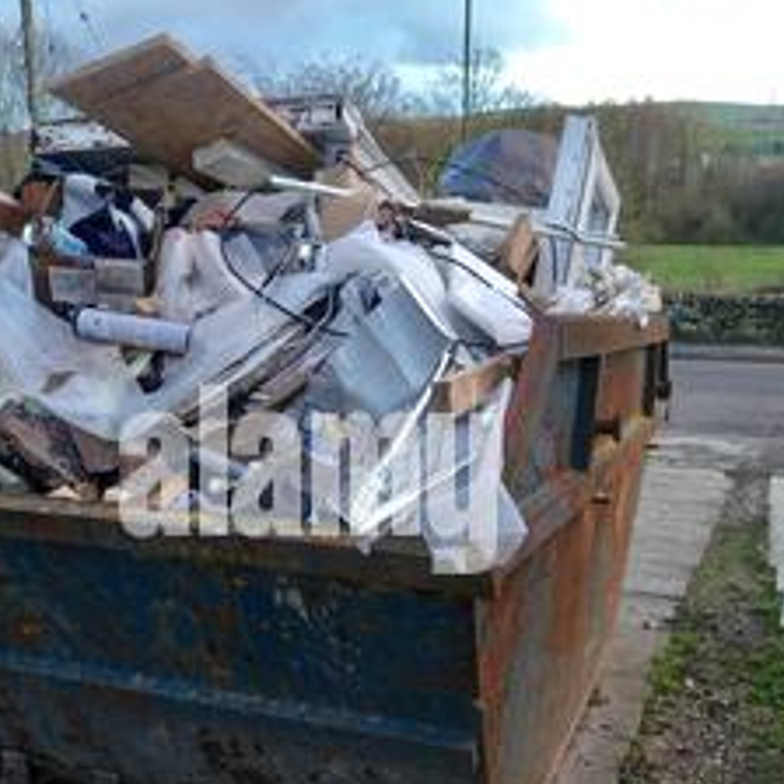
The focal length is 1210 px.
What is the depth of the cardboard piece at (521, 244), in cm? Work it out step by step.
Endpoints: (528, 214), (512, 280)
Physical size ≈ 18.7 cm
Size in the image = √((528 - 512)² + (280 - 214)²) = 68 px
Depth = focal length · physical size / size in the image = 1210 · 18.7 / 68 = 332.8 cm
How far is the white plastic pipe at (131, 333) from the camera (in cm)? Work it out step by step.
Endpoints: (72, 321), (190, 339)
Physical size ≈ 27.7 cm
Size in the image = √((190 - 72)² + (339 - 321)²) = 119 px
Depth = focal length · physical size / size in the image = 1210 · 27.7 / 119 = 281.7 cm
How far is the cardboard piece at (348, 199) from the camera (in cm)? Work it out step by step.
Endpoints: (337, 165), (337, 239)
Physical size ≈ 19.3 cm
Size in the image = 239 - 165 = 74 px
Depth = focal length · physical size / size in the image = 1210 · 19.3 / 74 = 315.6 cm
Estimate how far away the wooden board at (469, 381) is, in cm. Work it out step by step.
Endpoints: (432, 401), (515, 373)
Physical size ≈ 18.4 cm
Size in the image = √((515 - 432)² + (401 - 373)²) = 88 px
Depth = focal length · physical size / size in the image = 1210 · 18.4 / 88 = 253.0 cm
